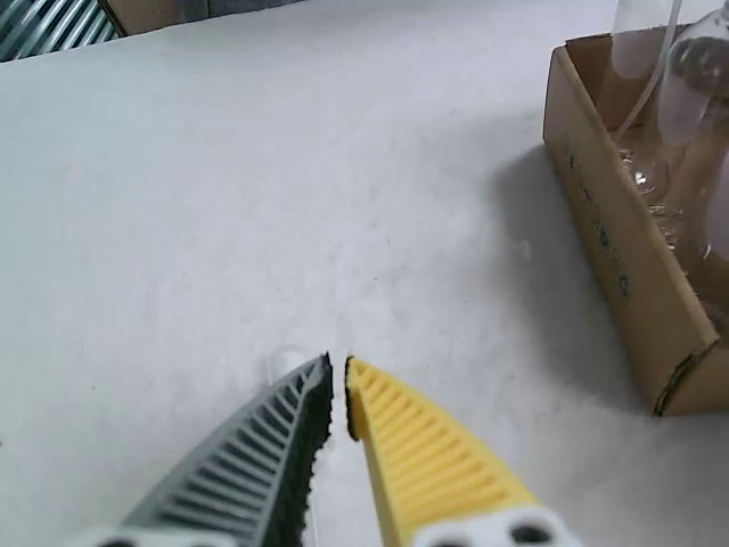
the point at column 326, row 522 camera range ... 7 in
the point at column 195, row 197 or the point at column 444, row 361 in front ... The point at column 444, row 361
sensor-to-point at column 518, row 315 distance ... 8 in
